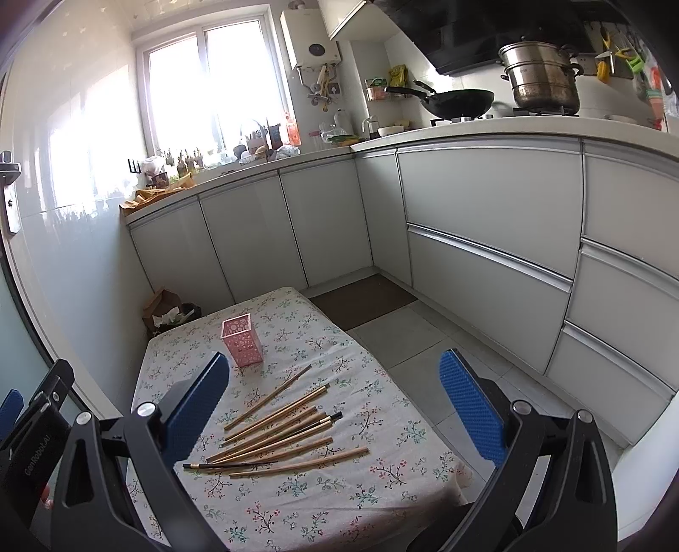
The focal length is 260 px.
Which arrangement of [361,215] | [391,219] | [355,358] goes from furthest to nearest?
1. [361,215]
2. [391,219]
3. [355,358]

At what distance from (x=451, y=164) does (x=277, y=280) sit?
994mm

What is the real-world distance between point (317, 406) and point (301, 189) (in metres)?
1.04

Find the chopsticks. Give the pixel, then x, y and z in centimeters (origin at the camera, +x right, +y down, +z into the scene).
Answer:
(284, 425), at (-9.0, 26.2, 41.9)

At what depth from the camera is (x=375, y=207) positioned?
4.115 ft

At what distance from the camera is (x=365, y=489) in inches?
11.12

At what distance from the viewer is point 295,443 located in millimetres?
383

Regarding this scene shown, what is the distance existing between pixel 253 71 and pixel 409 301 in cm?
192.2

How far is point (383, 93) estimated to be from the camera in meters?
1.30

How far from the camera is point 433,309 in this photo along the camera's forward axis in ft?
3.73

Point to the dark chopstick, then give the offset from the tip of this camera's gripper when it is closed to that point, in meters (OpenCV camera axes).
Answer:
(226, 466), offset (-0.187, 0.283, 0.211)

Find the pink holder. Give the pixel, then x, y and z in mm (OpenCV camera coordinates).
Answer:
(242, 342), at (-213, 141, 569)

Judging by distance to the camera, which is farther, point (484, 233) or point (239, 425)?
point (484, 233)

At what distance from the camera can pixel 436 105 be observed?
795 mm

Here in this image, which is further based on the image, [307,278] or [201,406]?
[307,278]

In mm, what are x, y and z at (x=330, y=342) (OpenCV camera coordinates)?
(-10, 147, 624)

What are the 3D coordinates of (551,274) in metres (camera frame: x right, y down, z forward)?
(0.539, -0.018, 0.484)

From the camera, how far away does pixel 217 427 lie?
427 millimetres

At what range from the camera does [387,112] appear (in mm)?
1420

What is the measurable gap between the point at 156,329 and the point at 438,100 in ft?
4.81
